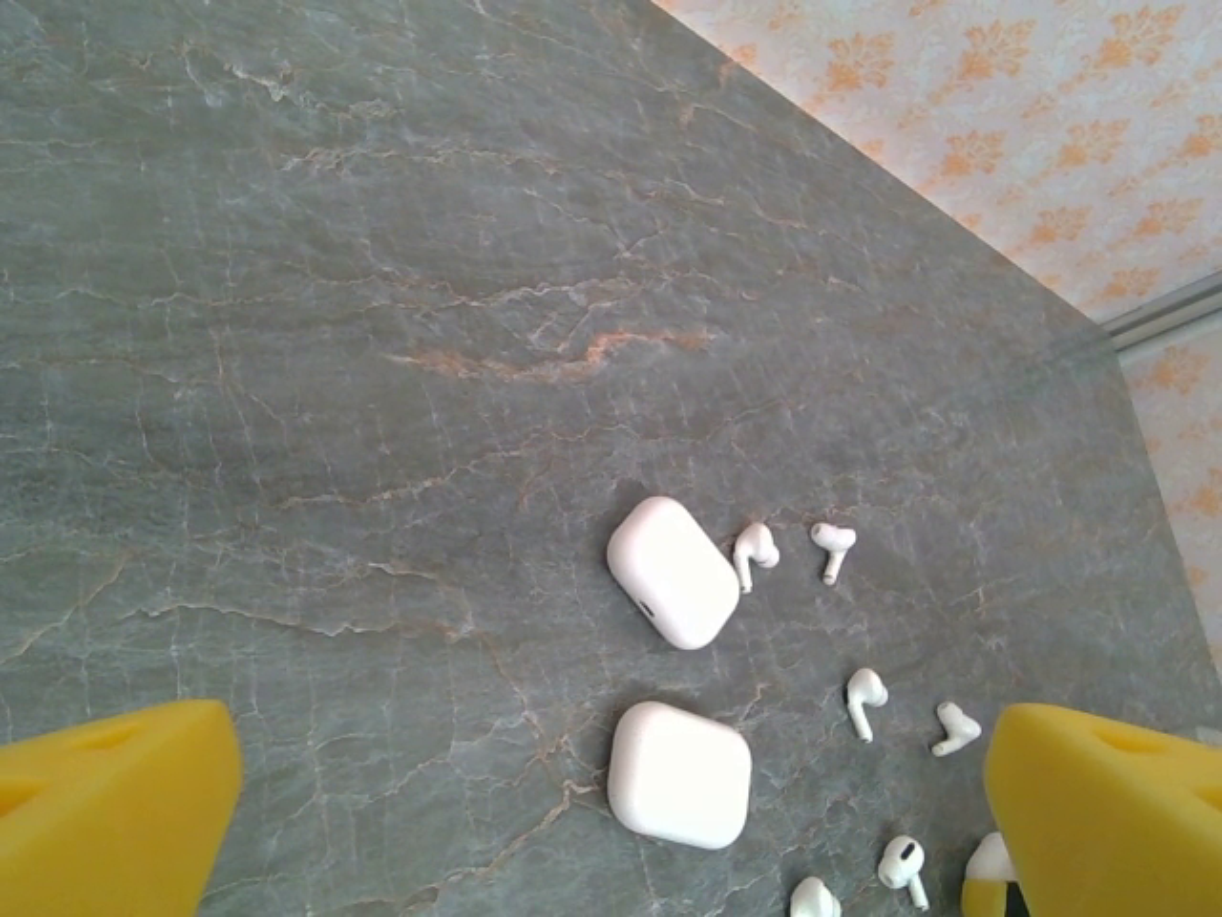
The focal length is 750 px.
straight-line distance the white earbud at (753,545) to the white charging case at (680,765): 0.111 meters
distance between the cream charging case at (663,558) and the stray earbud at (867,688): 0.137 meters
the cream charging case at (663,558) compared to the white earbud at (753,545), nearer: the cream charging case
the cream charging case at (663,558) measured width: 0.059 meters
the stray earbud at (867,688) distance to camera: 0.355 meters
